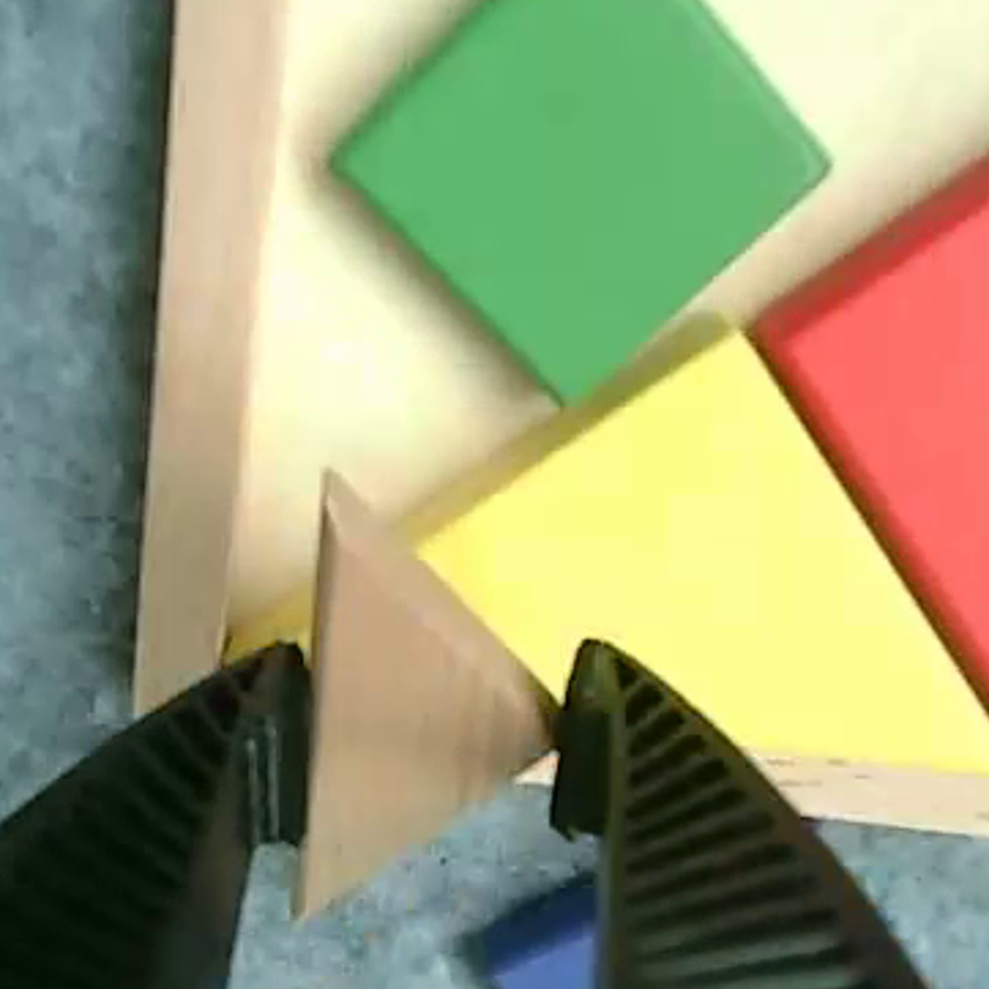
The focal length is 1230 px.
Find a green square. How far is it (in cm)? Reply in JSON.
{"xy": [583, 135], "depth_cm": 11.8}
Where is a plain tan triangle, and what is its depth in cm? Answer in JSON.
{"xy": [405, 681], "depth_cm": 11.3}
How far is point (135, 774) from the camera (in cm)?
10.2
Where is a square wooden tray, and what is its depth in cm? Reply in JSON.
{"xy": [206, 260], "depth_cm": 12.4}
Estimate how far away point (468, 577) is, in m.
0.135
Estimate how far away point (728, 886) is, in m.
0.089
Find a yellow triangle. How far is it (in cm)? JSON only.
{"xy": [706, 575], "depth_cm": 13.6}
